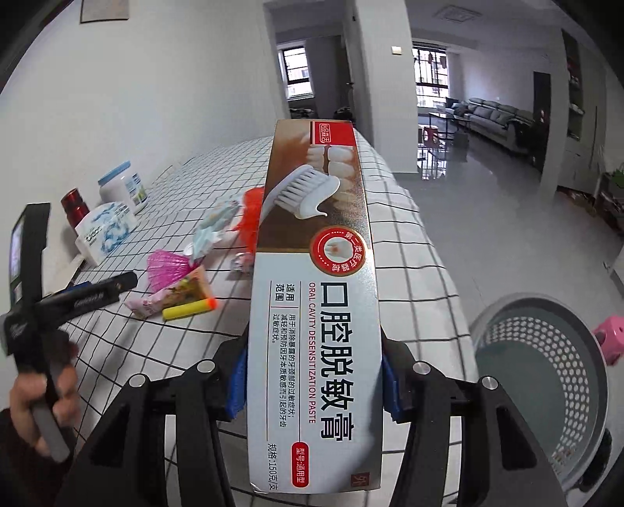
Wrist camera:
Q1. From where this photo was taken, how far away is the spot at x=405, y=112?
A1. 170.8 cm

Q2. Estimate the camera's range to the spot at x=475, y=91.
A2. 377.3 cm

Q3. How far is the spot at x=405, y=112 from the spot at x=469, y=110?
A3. 456.0 cm

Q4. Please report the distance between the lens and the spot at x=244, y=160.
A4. 70.3 cm

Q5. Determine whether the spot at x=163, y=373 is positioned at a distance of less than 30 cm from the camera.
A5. yes

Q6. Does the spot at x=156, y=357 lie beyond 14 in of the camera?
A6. no

